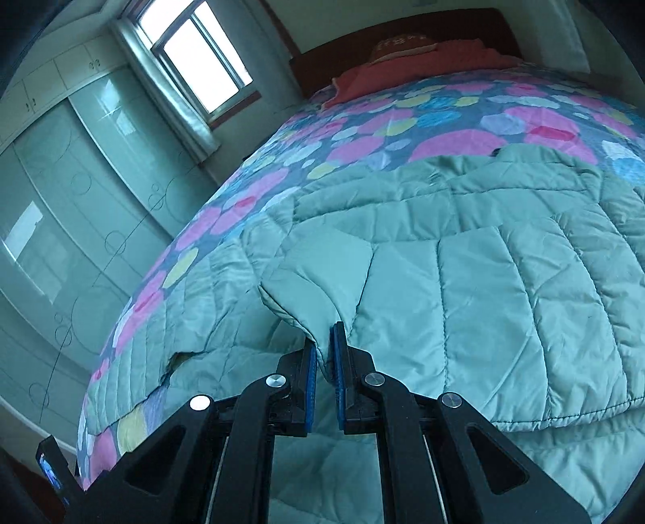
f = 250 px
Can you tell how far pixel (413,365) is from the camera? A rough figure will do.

Depth: 5 inches.

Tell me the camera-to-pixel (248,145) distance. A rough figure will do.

Its depth is about 73 inches.

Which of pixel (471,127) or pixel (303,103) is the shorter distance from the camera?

Pixel (471,127).

